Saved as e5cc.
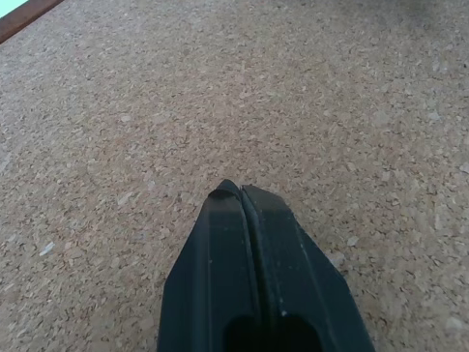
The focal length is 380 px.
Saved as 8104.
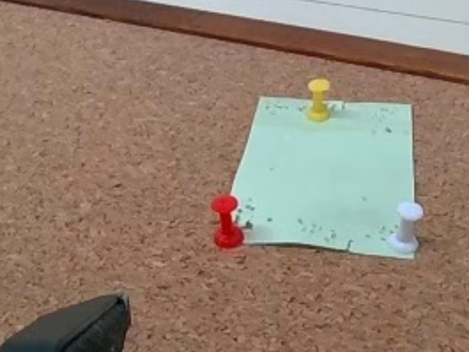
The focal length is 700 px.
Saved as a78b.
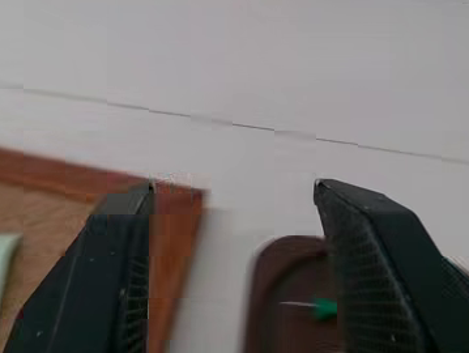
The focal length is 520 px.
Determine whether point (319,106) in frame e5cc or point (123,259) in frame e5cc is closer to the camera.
Point (123,259) in frame e5cc.
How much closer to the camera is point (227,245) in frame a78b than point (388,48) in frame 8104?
5.2cm.
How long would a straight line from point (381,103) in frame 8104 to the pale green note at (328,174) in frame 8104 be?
4.6cm.
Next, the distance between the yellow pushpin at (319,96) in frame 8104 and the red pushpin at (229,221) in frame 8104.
6.7cm.
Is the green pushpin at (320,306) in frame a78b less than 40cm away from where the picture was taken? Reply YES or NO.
YES.
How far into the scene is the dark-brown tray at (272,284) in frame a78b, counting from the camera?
18.8cm.
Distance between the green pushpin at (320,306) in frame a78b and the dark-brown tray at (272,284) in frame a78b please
1.8cm.
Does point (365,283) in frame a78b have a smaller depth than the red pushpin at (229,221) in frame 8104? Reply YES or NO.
YES.
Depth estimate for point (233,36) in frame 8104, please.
27.5cm.
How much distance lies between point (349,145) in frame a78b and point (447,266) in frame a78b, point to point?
20.6cm.
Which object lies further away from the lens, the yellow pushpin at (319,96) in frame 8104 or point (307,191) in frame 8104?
The yellow pushpin at (319,96) in frame 8104.
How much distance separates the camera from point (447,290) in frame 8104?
16.4cm.
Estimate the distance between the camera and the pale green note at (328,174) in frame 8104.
20.1cm.
